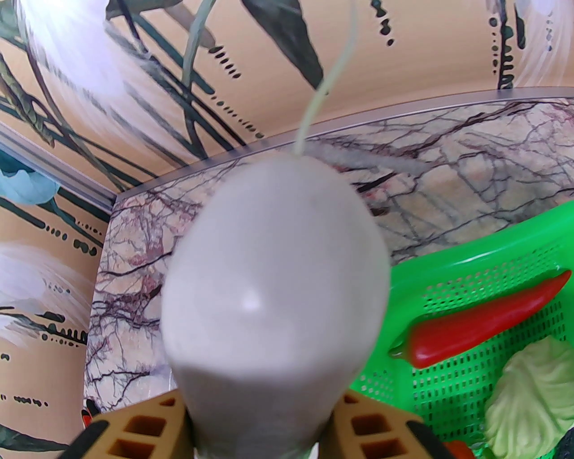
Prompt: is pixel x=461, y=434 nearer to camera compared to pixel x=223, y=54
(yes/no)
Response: Yes.

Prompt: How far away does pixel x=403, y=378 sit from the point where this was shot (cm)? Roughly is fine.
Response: 21

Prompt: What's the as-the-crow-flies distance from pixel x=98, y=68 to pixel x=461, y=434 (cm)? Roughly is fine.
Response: 57

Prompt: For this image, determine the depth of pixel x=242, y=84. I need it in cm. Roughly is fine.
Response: 35

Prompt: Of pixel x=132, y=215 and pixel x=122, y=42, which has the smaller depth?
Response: pixel x=122, y=42

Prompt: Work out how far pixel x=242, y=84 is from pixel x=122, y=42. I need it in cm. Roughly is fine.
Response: 17

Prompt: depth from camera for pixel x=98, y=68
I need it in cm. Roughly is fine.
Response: 31

